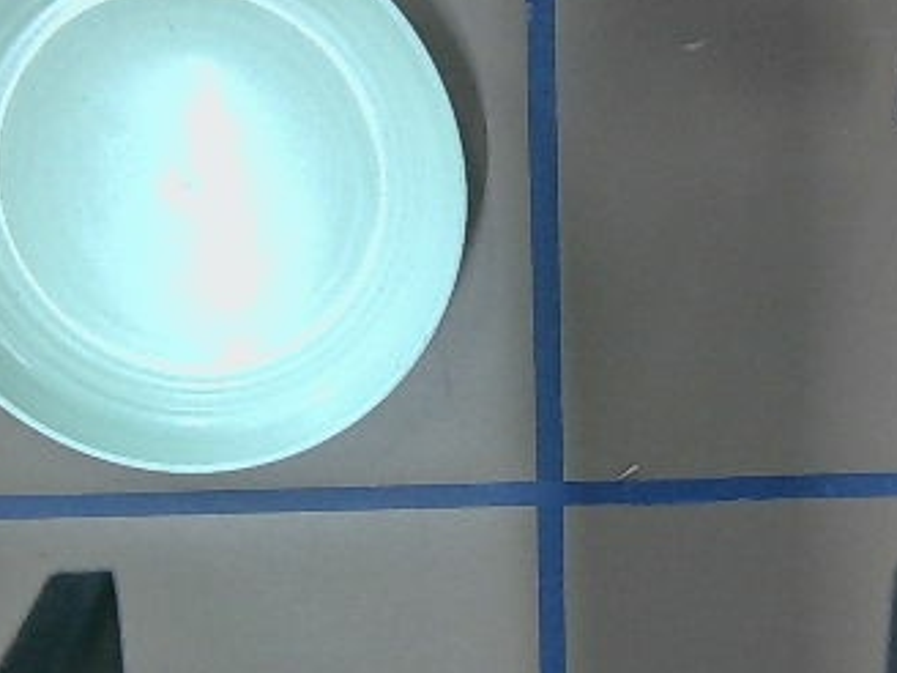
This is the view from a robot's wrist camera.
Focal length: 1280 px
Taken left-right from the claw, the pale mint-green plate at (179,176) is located 10 cm left.
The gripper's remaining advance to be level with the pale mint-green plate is 29 cm.
